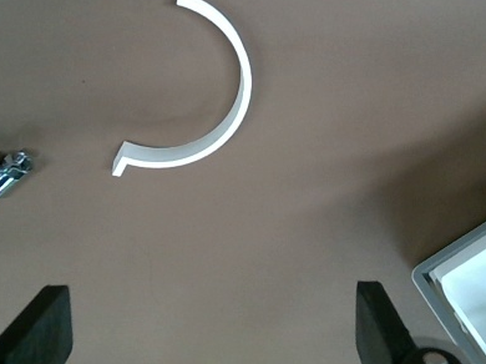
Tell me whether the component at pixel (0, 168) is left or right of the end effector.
left
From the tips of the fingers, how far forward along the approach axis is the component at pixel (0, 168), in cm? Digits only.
26.6
